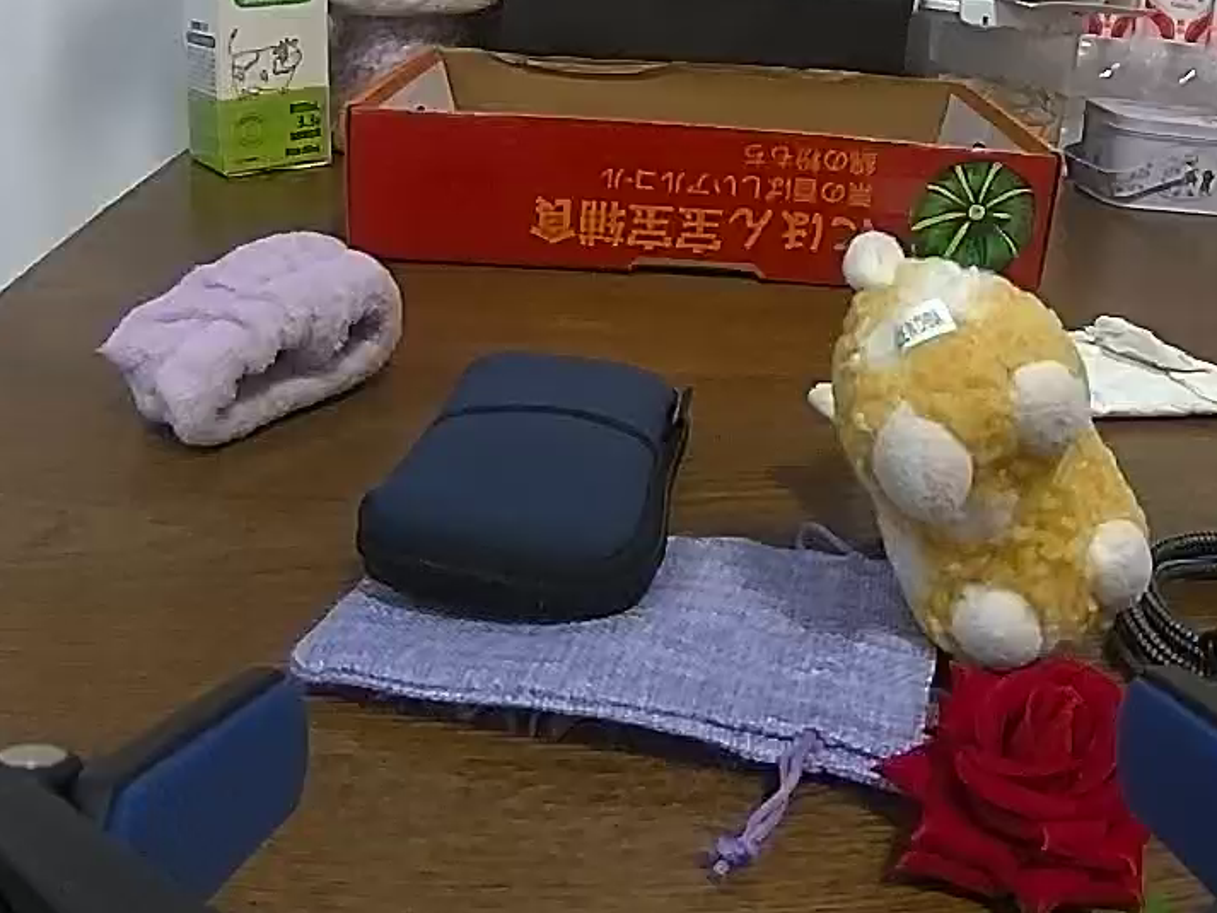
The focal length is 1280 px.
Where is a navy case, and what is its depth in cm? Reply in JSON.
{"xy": [526, 492], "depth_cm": 30.2}
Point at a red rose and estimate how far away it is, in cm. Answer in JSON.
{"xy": [1024, 790], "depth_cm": 21.7}
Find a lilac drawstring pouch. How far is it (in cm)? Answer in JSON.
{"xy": [620, 654], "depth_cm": 27.0}
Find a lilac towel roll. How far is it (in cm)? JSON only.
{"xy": [253, 338], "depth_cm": 37.7}
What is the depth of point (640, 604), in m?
0.295
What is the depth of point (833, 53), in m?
0.777
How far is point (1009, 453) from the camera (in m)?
0.257
